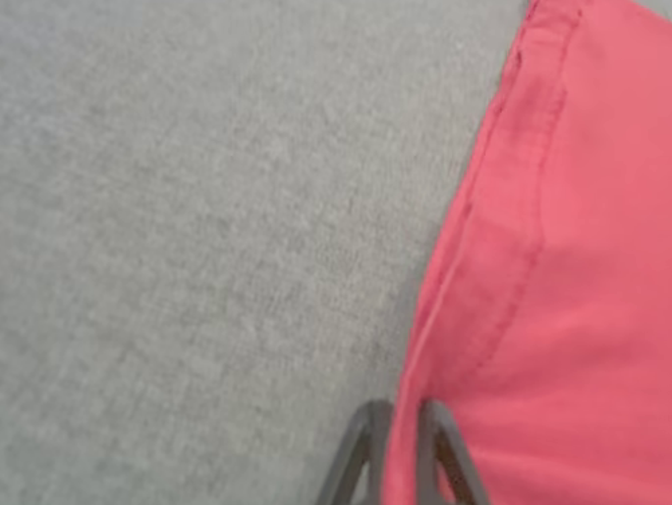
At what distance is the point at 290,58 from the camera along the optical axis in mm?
207

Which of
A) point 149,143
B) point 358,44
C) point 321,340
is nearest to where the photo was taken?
point 321,340

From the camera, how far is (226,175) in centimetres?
16.2

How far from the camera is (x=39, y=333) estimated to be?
0.399 ft

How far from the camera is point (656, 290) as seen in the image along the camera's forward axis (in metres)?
0.159

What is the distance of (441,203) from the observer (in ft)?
0.566

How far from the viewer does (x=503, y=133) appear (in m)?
0.195

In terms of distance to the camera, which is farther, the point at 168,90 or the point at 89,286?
the point at 168,90

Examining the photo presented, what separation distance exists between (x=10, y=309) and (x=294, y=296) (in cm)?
5.3

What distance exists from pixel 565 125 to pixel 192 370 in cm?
14.4

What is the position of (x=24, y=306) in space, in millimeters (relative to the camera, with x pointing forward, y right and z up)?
(125, -57, -10)

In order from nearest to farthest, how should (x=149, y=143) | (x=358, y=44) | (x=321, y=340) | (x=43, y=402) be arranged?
(x=43, y=402)
(x=321, y=340)
(x=149, y=143)
(x=358, y=44)

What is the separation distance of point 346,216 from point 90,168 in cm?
5.7

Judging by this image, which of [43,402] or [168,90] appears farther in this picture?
[168,90]

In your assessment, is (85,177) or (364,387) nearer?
(364,387)

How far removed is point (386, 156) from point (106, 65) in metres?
0.075

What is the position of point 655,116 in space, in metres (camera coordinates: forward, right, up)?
(0.228, 0.110, 0.047)

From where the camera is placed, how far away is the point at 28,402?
0.112m

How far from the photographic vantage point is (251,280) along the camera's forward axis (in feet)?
0.461

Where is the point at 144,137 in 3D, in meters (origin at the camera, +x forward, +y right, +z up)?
(0.165, -0.045, 0.026)

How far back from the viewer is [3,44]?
7.05 inches

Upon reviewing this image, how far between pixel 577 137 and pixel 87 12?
0.145 m

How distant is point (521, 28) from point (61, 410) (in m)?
0.211
